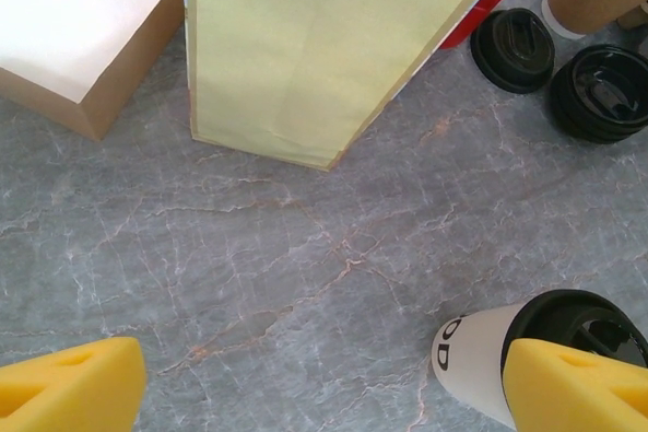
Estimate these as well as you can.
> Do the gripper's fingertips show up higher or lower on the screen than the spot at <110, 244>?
Lower.
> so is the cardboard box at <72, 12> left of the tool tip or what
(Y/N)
Y.
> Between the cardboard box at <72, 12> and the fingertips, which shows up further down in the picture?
The fingertips.
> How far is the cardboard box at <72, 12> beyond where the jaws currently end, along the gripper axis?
9.9 in.
